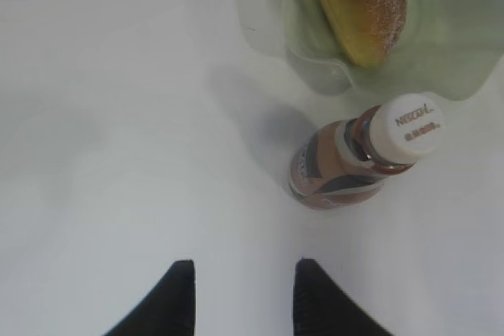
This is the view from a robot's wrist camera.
the coffee near (x=371, y=153) lateral displacement from the gripper axis - Right by 0.07 meters
TCP advance needed to reach the coffee near (x=371, y=153) - 0.11 meters
